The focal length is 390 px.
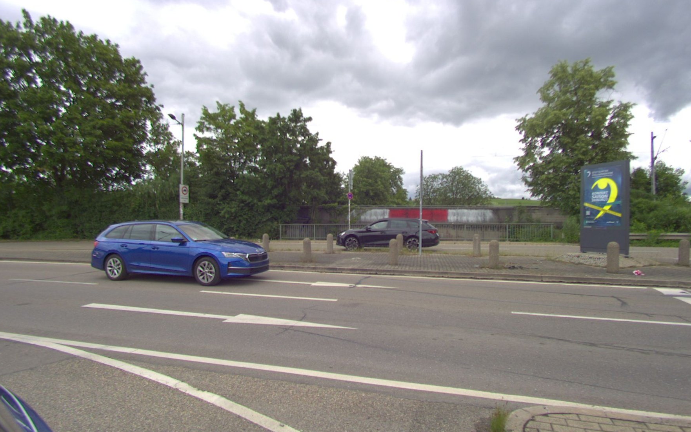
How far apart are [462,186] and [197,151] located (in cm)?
3627

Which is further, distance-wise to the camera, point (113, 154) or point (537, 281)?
point (113, 154)

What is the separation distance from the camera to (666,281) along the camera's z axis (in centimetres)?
849

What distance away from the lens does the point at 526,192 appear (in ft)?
79.4

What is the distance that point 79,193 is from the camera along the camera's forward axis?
28.1m

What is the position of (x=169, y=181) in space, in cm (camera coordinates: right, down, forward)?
(-1318, -250, 2894)

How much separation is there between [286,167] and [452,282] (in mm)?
18080

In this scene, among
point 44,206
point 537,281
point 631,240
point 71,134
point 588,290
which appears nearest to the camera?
point 588,290

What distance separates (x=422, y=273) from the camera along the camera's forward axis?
10075 mm

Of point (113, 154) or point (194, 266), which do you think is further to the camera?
point (113, 154)

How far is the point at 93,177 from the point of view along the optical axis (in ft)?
94.2

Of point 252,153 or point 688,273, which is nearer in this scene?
point 688,273

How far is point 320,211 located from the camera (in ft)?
108

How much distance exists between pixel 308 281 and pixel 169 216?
69.1 ft

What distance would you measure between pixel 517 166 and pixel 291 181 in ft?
47.1

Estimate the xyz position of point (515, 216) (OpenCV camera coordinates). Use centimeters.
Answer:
(1241, 0, 2901)

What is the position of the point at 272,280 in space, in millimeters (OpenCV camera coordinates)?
(-1760, 1521, 9390)

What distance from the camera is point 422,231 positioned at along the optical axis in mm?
14098

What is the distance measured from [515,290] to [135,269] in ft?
28.0

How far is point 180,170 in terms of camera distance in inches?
1160

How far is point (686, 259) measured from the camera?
13622mm

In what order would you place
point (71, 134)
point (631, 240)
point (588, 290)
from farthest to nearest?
point (71, 134)
point (631, 240)
point (588, 290)

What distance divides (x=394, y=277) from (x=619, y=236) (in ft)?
22.4
